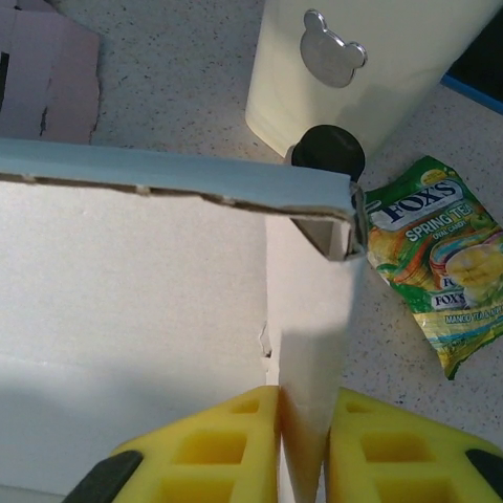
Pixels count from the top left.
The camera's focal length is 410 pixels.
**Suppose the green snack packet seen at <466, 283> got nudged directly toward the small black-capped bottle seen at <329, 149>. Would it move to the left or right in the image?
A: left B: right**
A

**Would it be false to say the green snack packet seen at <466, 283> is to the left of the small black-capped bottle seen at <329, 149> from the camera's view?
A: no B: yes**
B

